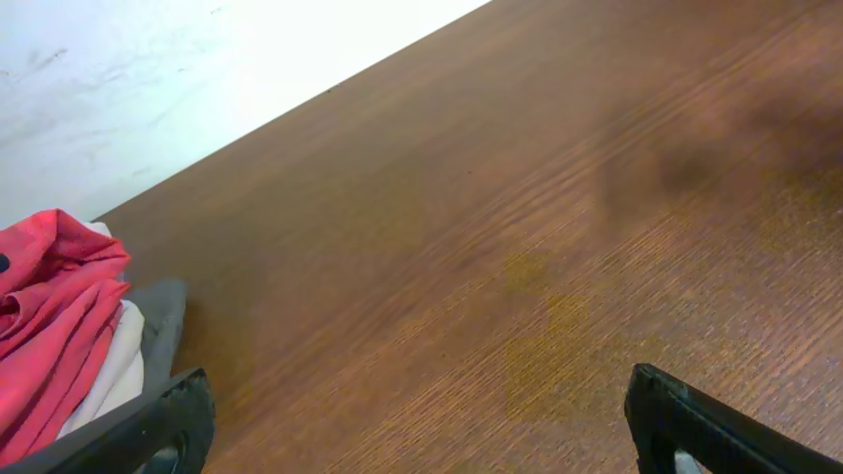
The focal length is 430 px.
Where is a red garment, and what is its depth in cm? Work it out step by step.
Pixel: (62, 290)
Endpoints: (64, 213), (64, 421)
Apparent span = 421 − 213 = 208 px
Actual span ≈ 11.9 cm
Distance = focal length × actual span ÷ apparent span = 430 × 11.9 ÷ 208 = 24.6 cm
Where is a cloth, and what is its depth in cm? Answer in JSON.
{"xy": [119, 383], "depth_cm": 25.3}
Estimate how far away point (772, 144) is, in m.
0.307
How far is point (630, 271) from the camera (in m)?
0.266
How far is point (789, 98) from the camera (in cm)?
33.5
